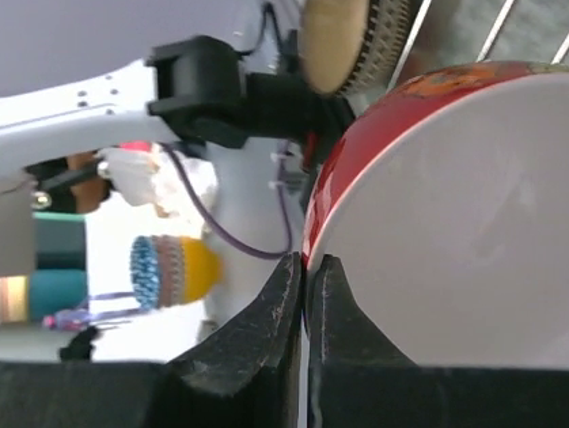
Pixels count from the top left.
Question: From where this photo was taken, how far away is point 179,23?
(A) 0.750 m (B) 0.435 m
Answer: A

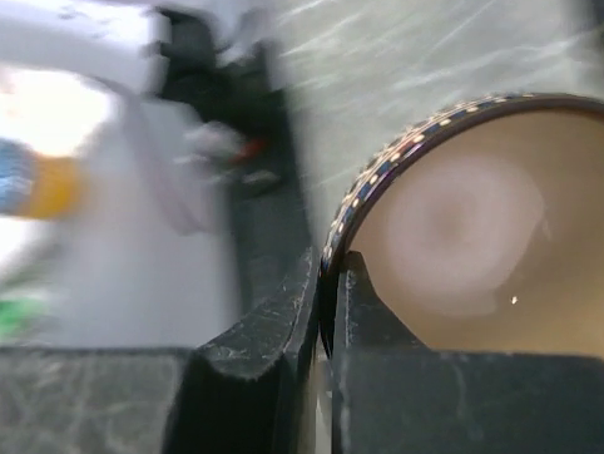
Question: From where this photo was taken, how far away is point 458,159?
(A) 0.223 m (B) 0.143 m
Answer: B

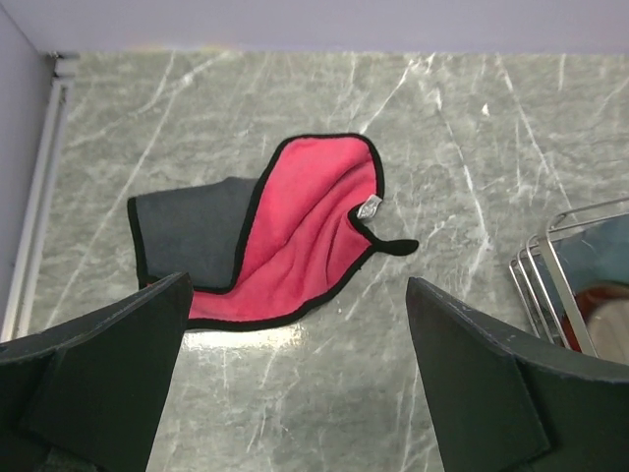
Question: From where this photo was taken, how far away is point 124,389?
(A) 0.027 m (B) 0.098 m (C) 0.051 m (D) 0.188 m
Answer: B

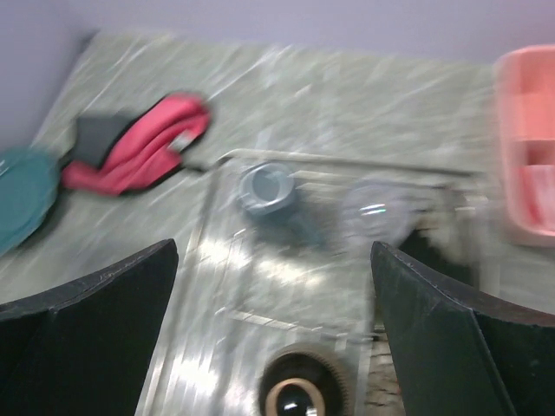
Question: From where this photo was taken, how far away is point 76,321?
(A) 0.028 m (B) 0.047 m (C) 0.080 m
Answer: C

